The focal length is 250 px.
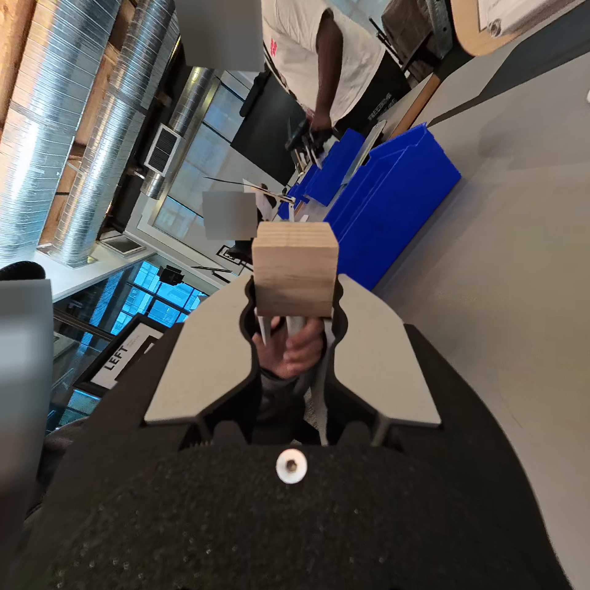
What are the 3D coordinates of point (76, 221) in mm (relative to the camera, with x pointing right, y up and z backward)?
(-2689, 900, -3040)

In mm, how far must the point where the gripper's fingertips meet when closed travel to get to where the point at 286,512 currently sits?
111

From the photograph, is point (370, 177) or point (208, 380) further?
point (370, 177)

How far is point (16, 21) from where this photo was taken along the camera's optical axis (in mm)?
2065

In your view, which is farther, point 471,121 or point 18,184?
point 18,184

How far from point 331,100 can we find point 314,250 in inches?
44.75

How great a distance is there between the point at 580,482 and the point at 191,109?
506.2cm

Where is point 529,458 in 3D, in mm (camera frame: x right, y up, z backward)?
(153, -106, -161)

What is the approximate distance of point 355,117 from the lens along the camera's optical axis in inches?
45.22

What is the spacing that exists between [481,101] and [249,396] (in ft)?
2.107

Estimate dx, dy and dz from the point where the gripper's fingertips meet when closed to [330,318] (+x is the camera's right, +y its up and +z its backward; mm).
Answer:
(73, -57, -363)

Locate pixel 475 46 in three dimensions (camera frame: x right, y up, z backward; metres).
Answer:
(0.193, 0.265, -0.264)

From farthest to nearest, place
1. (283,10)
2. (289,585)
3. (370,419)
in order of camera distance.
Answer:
1. (283,10)
2. (370,419)
3. (289,585)

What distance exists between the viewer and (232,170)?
474.5 centimetres

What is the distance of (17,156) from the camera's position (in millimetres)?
2096

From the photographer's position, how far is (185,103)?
147.76 inches

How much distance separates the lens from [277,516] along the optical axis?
4.3cm

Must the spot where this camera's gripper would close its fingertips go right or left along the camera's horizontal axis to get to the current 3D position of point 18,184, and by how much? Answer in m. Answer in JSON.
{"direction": "left", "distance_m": 2.430}

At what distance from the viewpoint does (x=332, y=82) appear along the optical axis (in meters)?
0.955

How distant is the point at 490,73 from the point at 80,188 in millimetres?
3868

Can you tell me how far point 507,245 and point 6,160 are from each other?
3.435 meters

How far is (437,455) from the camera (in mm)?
55

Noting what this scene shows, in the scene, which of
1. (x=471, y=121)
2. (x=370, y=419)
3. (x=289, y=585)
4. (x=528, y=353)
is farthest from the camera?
(x=471, y=121)

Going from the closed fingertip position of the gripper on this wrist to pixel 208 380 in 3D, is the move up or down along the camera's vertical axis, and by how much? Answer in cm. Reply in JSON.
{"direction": "down", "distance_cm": 3.4}

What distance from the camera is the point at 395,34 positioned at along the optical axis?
2122mm

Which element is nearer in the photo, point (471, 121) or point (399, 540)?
point (399, 540)

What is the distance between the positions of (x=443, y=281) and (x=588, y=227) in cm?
12.4
